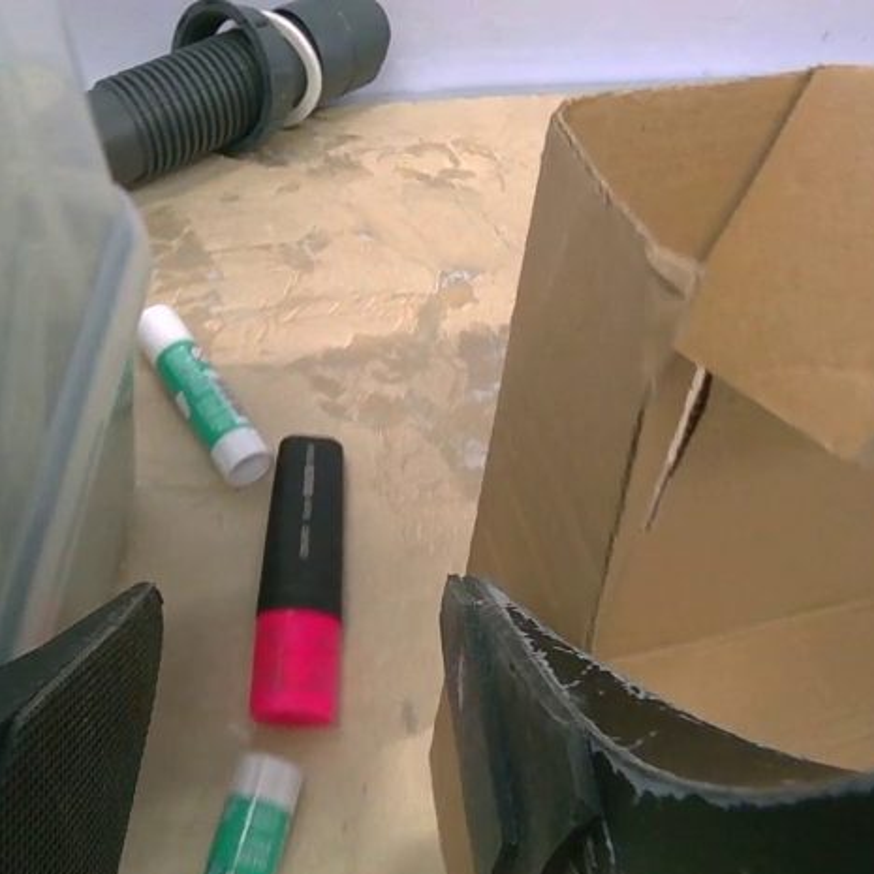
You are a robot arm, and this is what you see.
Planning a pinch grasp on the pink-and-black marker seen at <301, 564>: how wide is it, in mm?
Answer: 27
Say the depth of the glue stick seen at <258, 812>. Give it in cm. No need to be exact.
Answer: 22
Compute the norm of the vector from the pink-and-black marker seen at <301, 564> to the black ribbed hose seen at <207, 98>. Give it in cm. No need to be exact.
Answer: 23
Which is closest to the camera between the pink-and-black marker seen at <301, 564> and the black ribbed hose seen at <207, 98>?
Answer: pink-and-black marker
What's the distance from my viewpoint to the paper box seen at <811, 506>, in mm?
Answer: 249
